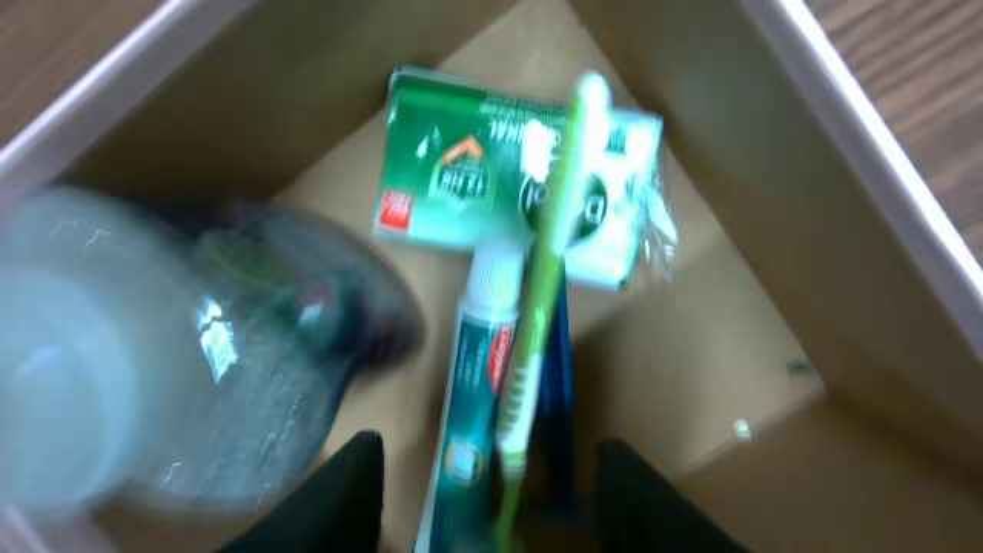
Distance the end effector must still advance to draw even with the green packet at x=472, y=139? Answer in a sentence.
The forward distance from the fingertips along the gripper's pointing direction to the green packet at x=472, y=139 is 9.1 centimetres.
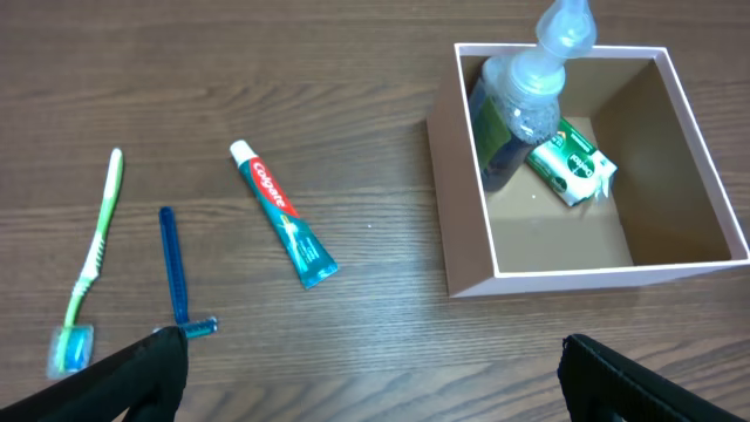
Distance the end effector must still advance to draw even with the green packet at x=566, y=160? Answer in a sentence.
The forward distance from the fingertips along the gripper's pointing direction to the green packet at x=566, y=160 is 26.7 centimetres.
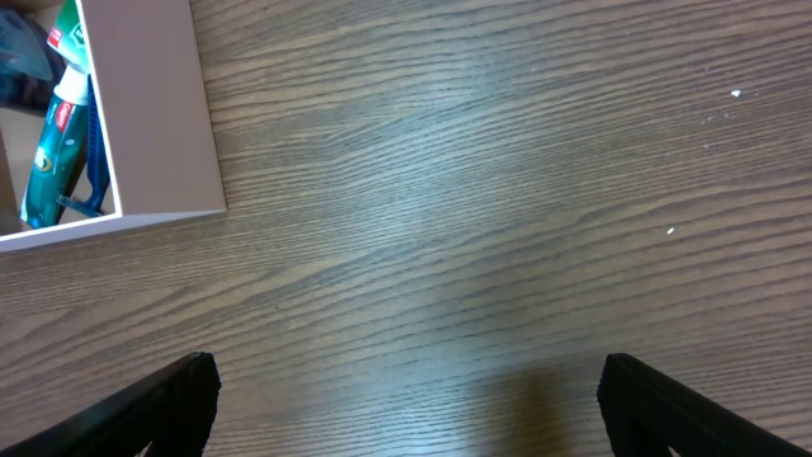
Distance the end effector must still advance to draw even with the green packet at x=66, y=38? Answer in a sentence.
The forward distance from the fingertips along the gripper's pointing direction to the green packet at x=66, y=38 is 24.3 centimetres.
